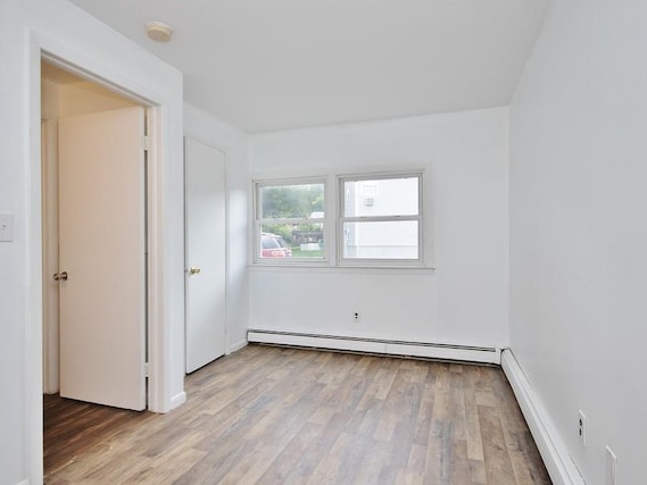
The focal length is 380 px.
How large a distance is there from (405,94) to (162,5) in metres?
2.01

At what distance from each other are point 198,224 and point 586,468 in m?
3.20

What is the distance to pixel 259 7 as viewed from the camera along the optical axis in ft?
6.70

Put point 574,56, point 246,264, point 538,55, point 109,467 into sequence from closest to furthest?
point 574,56
point 109,467
point 538,55
point 246,264

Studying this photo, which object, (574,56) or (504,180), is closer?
(574,56)

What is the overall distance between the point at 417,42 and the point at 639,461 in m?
2.33

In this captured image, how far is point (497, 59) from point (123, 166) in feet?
8.89

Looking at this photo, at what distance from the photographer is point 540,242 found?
235 cm

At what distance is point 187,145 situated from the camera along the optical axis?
3.39 metres

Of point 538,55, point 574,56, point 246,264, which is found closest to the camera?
point 574,56

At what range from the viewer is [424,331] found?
386 cm

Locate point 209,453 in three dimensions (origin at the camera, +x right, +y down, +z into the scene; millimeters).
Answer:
(-643, 1195, 2142)

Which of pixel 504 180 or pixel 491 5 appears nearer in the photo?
pixel 491 5

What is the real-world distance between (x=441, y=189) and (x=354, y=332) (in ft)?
5.74

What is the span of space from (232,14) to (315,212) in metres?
2.42

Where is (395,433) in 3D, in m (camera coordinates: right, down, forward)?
(0.45, 1.19, 2.38)

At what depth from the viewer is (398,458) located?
82.8 inches

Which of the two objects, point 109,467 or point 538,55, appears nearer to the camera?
point 109,467

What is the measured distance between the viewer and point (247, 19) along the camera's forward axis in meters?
2.16

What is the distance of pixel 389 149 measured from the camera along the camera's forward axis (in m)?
3.97

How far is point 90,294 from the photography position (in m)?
2.73

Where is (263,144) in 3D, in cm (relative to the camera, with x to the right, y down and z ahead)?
(-71, -115, 445)

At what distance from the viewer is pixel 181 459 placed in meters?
2.08
